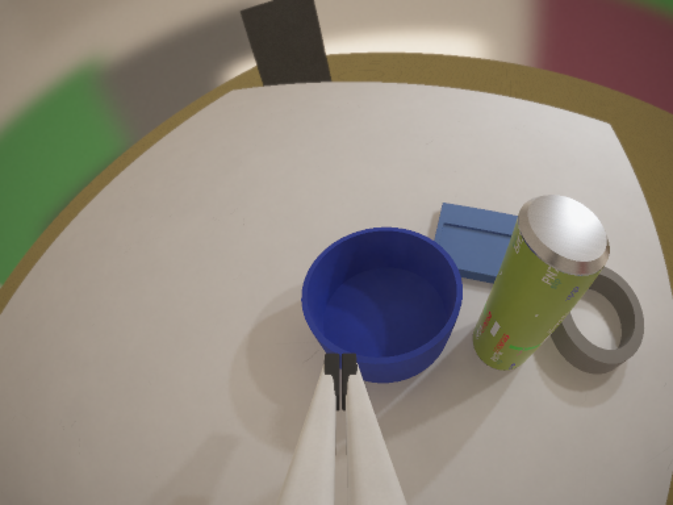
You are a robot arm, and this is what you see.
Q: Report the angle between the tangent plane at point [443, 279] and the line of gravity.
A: about 2°
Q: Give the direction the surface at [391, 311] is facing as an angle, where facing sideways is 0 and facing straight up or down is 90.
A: about 90°
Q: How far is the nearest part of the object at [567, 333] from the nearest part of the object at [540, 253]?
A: about 2.1 cm
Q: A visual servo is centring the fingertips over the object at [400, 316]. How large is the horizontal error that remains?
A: about 7.1 cm
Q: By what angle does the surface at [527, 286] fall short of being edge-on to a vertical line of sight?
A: about 0°
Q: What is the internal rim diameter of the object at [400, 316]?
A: about 10.9 cm
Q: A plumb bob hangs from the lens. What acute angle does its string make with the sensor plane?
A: about 48°
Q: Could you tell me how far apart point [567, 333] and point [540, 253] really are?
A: about 12.9 cm
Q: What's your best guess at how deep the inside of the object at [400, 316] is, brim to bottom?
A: about 4.8 cm
